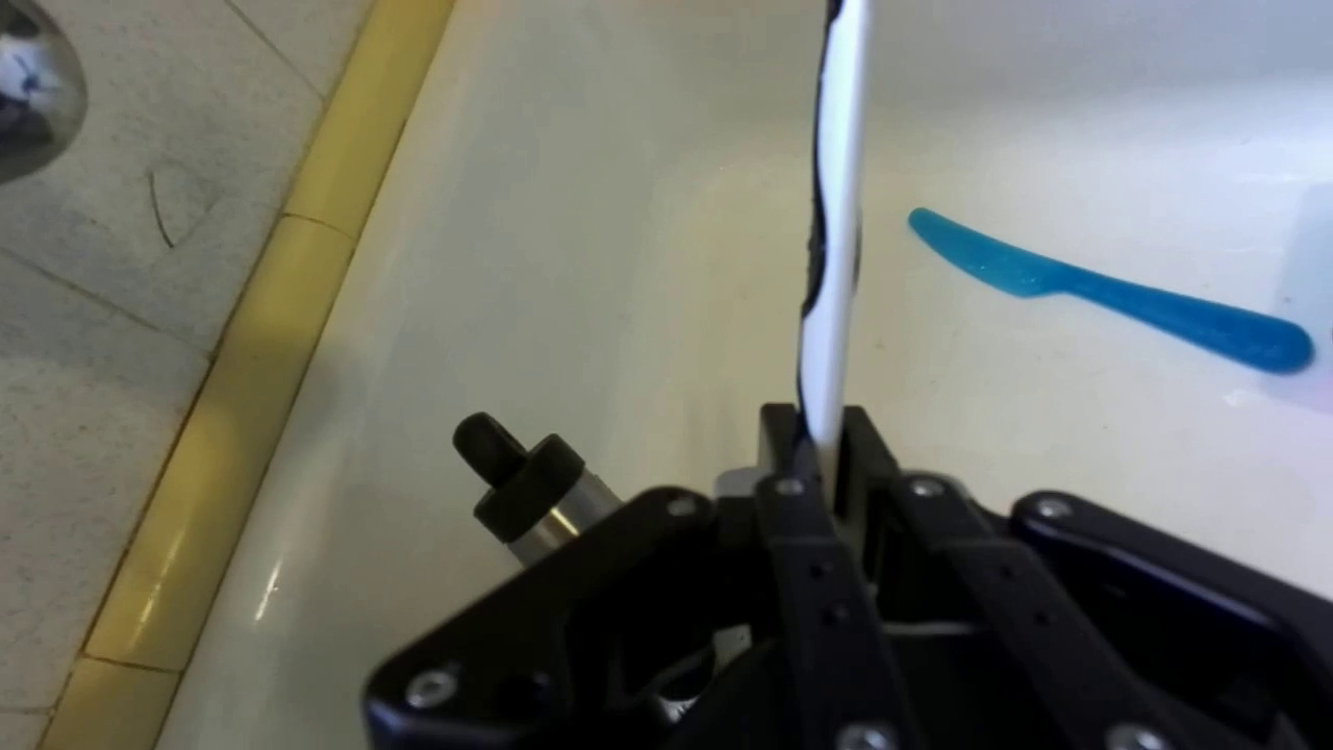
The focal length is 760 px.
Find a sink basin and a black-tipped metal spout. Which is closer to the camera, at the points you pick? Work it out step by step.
Sink basin: pixel (522, 259), depth ≈ 33.8 cm
Black-tipped metal spout: pixel (536, 490), depth ≈ 23.2 cm
Comparison: 23.2 < 33.8
Closer to the camera: black-tipped metal spout
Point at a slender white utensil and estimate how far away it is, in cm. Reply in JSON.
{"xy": [839, 207], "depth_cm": 14.3}
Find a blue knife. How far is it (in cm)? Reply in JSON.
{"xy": [1115, 292], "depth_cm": 34.4}
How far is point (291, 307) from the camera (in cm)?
26.6
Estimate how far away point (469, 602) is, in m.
0.307
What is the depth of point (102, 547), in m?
0.223
